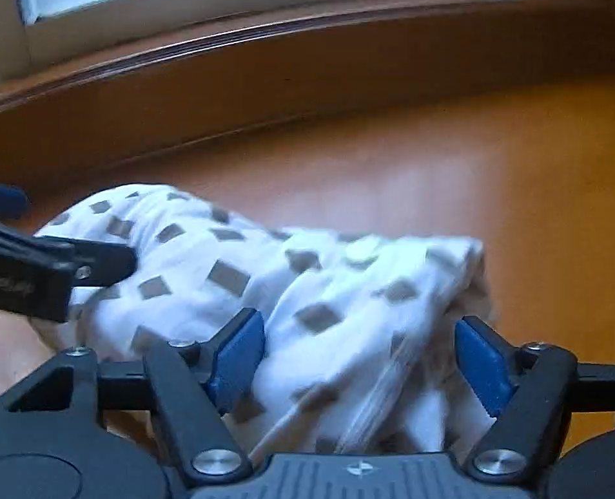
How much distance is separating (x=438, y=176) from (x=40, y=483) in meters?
0.298

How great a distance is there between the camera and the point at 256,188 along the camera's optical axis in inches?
12.80

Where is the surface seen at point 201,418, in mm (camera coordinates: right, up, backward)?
(-17, -27, -72)

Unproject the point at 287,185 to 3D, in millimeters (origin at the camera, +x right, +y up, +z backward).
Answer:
(-13, 43, -323)

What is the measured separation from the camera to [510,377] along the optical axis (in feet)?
0.287

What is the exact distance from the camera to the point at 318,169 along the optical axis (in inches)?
13.26

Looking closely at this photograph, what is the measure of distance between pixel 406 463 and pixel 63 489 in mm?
46

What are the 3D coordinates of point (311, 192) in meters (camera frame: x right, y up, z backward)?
(0.003, 0.037, -0.312)

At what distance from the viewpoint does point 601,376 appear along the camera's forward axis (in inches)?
3.04

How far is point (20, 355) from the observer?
228 mm

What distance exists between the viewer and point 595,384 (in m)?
0.077

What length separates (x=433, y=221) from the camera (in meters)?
0.269

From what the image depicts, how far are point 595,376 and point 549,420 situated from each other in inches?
0.90

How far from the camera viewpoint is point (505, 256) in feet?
0.766

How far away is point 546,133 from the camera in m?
0.345

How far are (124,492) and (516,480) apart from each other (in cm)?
4.9
